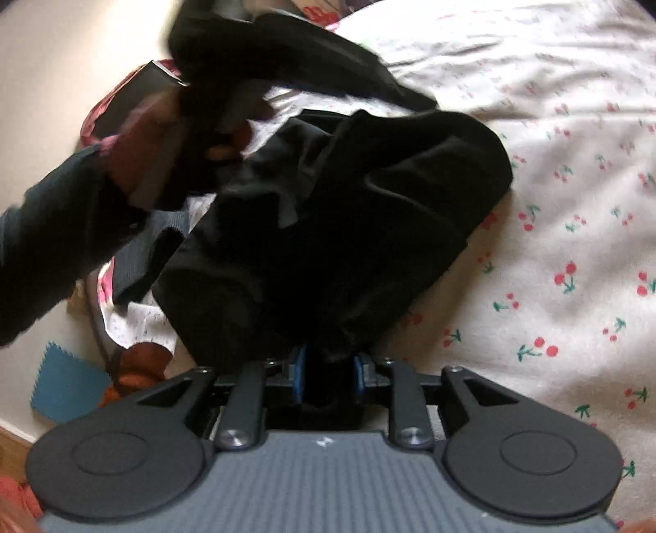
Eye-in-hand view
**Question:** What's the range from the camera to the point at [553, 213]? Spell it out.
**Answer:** Thirteen centimetres

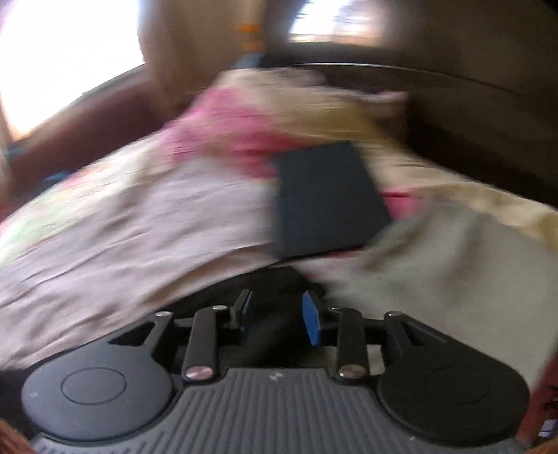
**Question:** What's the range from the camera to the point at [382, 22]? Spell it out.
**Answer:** Forty-one centimetres

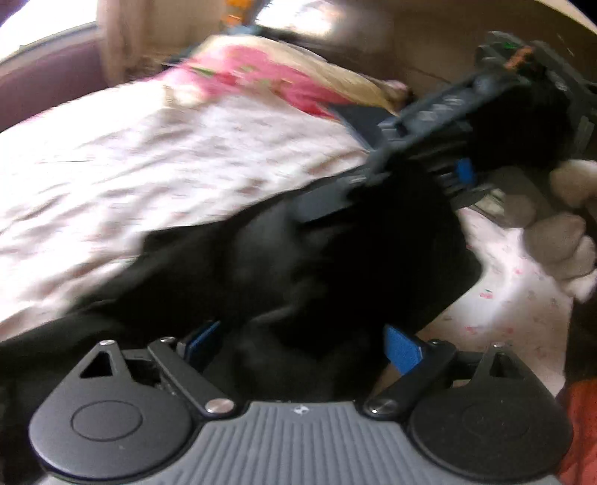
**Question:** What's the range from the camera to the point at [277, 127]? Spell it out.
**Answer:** Forty-eight centimetres

